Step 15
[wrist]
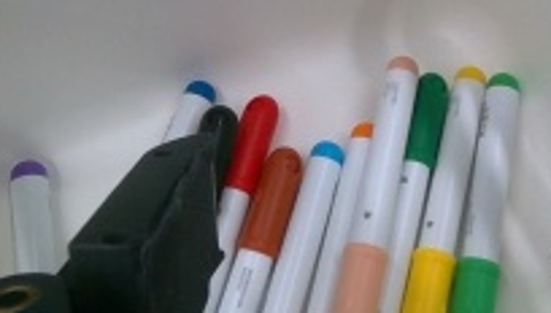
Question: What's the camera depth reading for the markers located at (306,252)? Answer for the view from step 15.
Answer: Around 238mm.

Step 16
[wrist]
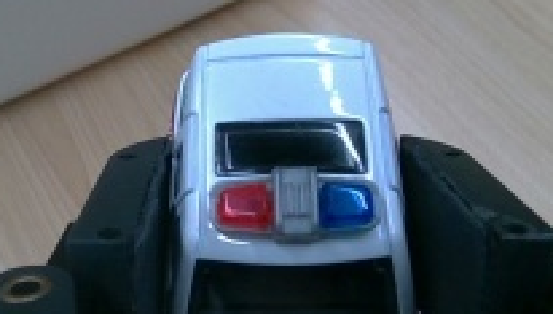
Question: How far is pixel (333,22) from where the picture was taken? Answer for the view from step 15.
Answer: Around 266mm.

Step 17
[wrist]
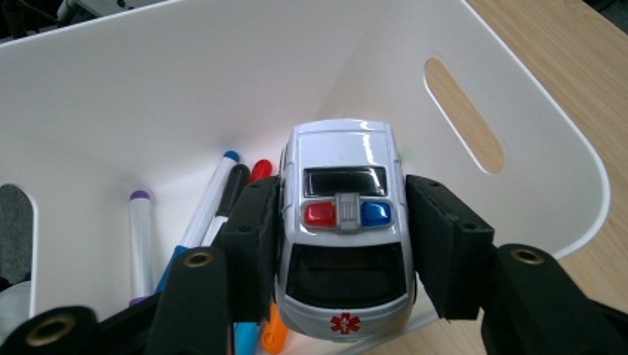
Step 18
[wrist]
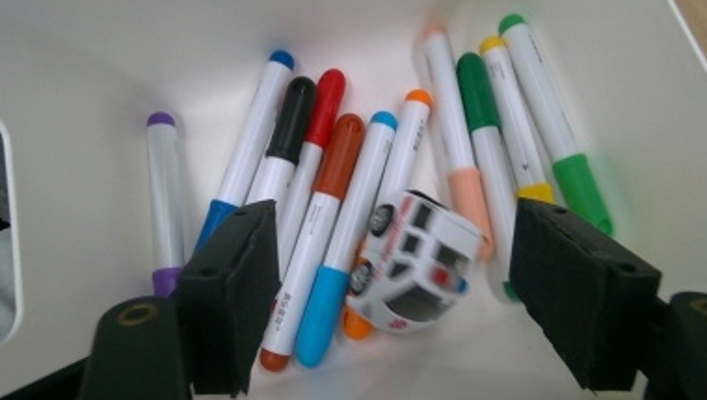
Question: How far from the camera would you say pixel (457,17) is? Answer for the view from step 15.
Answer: Around 258mm.

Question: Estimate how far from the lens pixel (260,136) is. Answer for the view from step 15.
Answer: Around 250mm.

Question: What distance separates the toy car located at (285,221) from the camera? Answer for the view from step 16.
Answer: Around 84mm.

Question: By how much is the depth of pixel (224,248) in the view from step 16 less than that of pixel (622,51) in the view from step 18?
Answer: 88mm.

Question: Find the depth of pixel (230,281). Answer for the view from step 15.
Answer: Around 235mm.

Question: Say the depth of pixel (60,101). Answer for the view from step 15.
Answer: Around 249mm.

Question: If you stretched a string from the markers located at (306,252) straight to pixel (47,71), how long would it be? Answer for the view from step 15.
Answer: Around 122mm.

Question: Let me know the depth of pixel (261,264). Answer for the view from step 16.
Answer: Around 84mm.

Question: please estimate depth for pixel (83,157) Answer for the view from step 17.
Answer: Around 216mm.

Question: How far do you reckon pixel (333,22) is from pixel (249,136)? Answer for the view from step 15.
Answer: Around 67mm.

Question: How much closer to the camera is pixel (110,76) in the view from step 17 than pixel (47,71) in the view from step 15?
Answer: 48mm.

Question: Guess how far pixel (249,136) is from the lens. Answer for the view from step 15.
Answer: Around 250mm.

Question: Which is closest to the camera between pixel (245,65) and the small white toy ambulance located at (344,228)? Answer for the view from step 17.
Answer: The small white toy ambulance located at (344,228).

